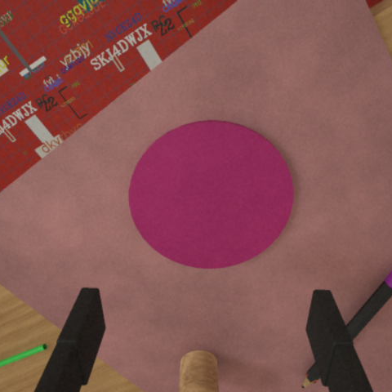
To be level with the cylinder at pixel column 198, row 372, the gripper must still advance 6.6 cm.
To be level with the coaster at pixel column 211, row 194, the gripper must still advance 8.5 cm.
